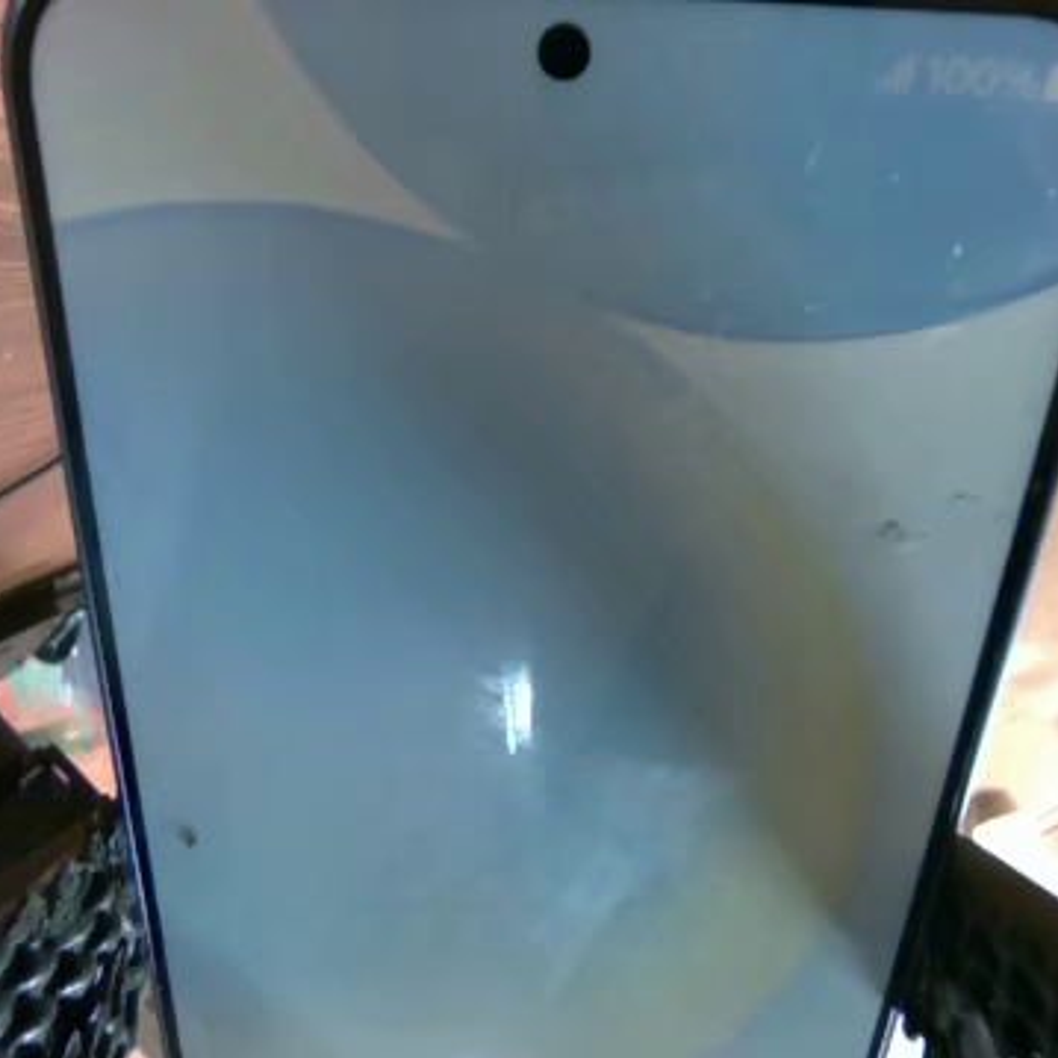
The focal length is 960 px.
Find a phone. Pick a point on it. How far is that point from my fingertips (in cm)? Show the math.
Where the fingertips would meet: at (538, 871), depth ~ 9.5 cm
Phone: at (576, 299), depth ~ 6.6 cm
Ahead = object depth - fingertip depth = 6.6 - 9.5 = -2.9 cm
Right of the fingertips ~ 0.3 cm
Down from the fingertips ~ -5.0 cm
Straight-line distance = sqrt(ahead**2 + right**2 + down**2) = sqrt((-2.9)**2 + 0.3**2 + (-5.0)**2) = 5.8 cm
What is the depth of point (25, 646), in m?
0.582
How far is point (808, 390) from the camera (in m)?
0.068
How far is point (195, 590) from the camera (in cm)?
7.7
